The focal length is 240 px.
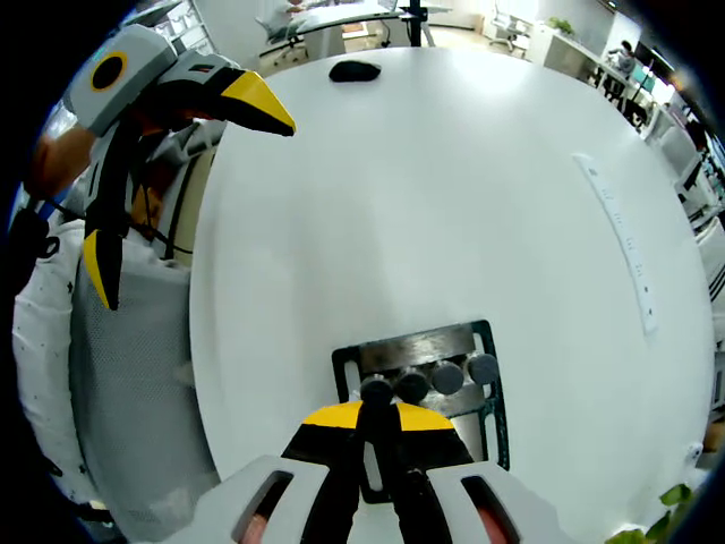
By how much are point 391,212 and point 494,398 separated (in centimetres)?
19.7

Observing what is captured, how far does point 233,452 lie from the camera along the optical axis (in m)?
0.177

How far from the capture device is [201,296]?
22.6 cm

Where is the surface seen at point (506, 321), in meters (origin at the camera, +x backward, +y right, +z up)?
(-0.191, 0.119, -0.029)

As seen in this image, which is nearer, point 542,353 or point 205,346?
point 542,353

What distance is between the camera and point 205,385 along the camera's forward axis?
0.651 ft

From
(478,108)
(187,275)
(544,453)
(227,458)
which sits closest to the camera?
(544,453)

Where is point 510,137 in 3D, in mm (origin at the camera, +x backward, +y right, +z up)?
(-248, 192, 212)

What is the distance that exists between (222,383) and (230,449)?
75 millimetres

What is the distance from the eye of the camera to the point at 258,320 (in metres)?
0.212

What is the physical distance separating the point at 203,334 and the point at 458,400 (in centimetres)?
25.5

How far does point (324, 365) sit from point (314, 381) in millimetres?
17

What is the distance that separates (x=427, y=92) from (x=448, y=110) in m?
0.063

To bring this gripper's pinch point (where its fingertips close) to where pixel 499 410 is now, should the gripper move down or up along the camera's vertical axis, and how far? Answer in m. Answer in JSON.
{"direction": "down", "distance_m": 0.044}

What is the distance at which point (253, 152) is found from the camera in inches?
10.99

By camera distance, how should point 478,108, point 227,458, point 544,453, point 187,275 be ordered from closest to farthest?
point 544,453 → point 227,458 → point 187,275 → point 478,108

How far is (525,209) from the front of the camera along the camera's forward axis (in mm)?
218

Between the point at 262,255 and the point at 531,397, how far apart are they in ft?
0.984

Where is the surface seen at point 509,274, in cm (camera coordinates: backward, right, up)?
(-20.1, 12.8, 1.3)

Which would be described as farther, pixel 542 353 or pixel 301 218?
pixel 301 218

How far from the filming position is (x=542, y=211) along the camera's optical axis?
21.6cm

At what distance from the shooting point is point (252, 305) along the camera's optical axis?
21.6 cm

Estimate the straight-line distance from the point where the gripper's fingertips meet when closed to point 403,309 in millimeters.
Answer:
91

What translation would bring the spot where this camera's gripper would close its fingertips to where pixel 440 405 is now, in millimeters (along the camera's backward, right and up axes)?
(-11, 38, -12)

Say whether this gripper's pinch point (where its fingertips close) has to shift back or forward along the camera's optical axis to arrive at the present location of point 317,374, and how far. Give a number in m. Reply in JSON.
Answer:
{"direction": "forward", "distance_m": 0.069}

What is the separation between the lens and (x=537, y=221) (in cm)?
21.3
